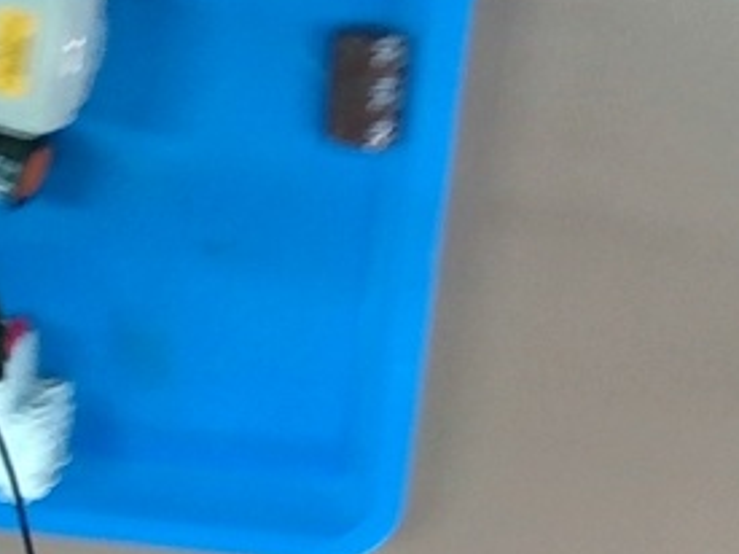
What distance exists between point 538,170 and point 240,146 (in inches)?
4.78

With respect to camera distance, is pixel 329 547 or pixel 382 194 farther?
pixel 329 547

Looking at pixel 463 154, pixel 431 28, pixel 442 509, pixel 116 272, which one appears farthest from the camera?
pixel 442 509

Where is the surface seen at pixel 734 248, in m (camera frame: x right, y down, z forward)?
(0.153, -0.011, 0.437)

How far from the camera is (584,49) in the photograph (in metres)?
0.408

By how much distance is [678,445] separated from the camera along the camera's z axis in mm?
477

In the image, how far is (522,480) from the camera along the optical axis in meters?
0.489

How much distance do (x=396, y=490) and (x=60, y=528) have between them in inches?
6.20

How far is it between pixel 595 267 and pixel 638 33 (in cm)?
9.7

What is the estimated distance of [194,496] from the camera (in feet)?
1.593

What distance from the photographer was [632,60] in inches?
16.08

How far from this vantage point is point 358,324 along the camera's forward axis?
45.8 centimetres

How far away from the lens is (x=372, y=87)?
1.280 feet

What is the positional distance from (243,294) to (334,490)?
0.105 metres

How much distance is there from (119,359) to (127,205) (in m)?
0.075

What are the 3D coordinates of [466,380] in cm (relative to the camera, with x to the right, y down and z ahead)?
(4.4, 4.7, 46.8)

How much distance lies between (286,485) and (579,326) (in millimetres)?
157

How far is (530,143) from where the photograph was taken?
424 mm

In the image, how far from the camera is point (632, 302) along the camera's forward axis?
17.70 inches

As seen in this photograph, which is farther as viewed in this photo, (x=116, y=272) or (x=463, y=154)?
(x=116, y=272)

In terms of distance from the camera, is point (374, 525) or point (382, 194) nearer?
point (382, 194)

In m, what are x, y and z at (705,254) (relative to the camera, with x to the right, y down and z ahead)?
(0.141, -0.009, 0.439)

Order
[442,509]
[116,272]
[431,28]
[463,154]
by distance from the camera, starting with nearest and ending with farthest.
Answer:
[431,28] → [463,154] → [116,272] → [442,509]
